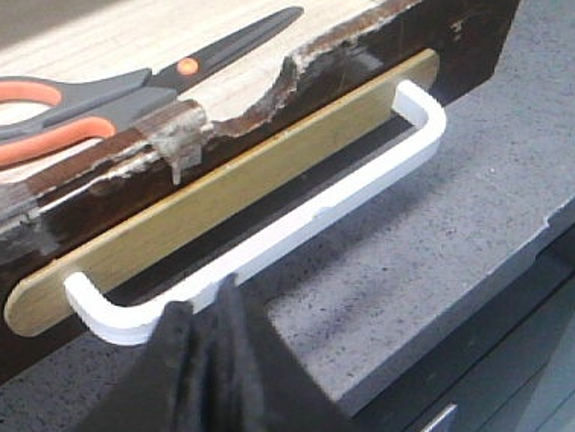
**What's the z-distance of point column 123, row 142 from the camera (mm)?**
225 millimetres

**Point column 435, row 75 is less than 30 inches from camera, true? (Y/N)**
Y

